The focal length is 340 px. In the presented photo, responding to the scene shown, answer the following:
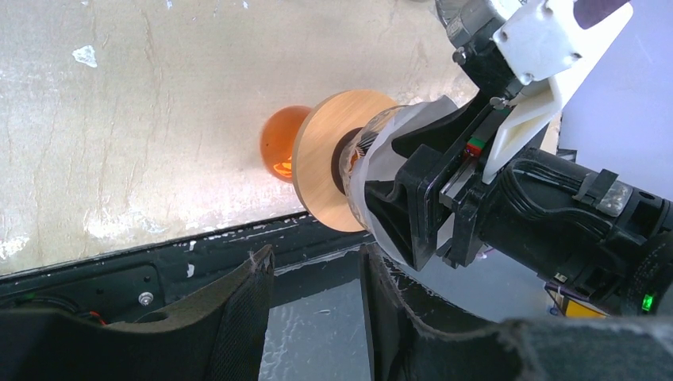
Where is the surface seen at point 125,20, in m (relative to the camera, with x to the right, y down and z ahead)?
(-0.190, -0.153, 0.296)

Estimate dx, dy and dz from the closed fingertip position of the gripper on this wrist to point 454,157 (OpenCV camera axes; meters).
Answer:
(0.057, -0.041, 0.002)

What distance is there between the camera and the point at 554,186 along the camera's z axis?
0.155 metres

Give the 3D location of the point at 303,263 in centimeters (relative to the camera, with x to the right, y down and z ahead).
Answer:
(-4.9, 8.9, 43.8)

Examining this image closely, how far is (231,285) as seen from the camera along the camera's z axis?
3.84 inches

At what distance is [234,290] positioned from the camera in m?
0.093

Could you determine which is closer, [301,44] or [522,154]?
[522,154]

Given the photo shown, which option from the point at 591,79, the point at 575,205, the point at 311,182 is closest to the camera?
the point at 575,205

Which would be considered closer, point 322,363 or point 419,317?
point 419,317

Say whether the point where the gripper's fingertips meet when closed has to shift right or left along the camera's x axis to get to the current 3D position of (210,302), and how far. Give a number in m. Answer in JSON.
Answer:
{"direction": "left", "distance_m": 0.025}

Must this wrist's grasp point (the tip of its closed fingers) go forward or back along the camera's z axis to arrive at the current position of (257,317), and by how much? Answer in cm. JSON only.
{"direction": "back", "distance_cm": 3.6}

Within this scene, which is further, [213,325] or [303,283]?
[303,283]

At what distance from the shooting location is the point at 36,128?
282mm

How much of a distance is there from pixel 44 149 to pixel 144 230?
0.107m

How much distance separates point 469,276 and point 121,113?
1.912 feet

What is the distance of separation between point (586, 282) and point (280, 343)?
384mm

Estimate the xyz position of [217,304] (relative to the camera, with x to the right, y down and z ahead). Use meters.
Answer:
(-0.030, 0.027, 0.083)

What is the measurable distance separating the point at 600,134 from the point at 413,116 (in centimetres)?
66.7

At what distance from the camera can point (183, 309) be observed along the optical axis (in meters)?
0.080

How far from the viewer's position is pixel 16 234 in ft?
0.953

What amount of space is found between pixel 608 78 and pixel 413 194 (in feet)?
2.382

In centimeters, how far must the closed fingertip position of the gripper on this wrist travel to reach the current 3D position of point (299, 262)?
29.7

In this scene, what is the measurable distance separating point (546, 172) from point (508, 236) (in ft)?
0.114

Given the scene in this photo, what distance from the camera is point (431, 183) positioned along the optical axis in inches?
5.65

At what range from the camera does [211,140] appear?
35.5 centimetres

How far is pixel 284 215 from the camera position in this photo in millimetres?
417

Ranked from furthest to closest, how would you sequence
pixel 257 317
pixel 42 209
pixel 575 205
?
pixel 42 209
pixel 575 205
pixel 257 317
